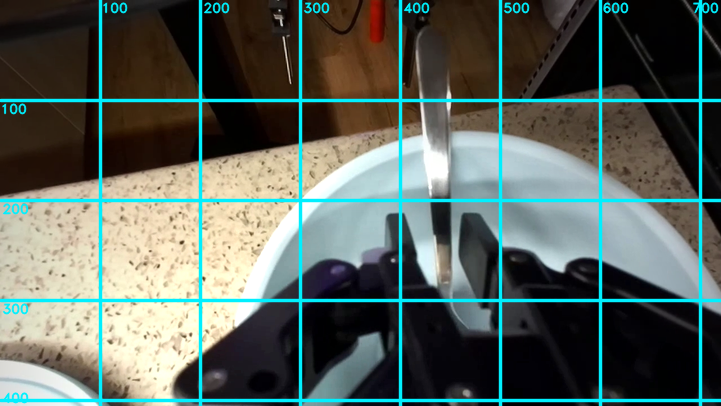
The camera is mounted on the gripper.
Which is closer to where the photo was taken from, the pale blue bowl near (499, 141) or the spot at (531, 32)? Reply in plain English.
The pale blue bowl near (499, 141), it seems.
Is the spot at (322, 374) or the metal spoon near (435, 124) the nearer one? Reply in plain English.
That would be the spot at (322, 374).
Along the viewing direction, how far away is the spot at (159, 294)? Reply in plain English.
That's 23.4 centimeters.
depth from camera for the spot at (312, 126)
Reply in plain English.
Maybe 121.8 centimeters.
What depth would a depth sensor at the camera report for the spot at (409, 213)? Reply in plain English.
Roughly 21.2 centimeters.
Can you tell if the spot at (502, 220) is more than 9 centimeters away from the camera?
Yep
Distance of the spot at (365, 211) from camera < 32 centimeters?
Yep
